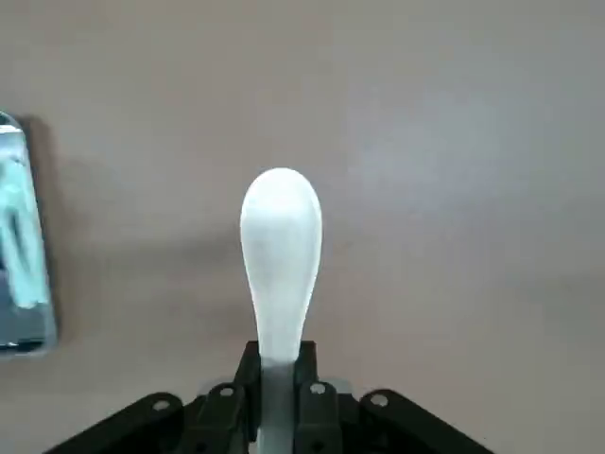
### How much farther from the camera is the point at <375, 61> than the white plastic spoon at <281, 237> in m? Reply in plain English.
The distance from the camera to the point at <375, 61> minus the distance to the white plastic spoon at <281, 237> comes out to 0.238 m.

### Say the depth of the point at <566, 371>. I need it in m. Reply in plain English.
The estimated depth of the point at <566, 371> from the camera is 0.371 m.

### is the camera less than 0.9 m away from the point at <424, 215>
yes

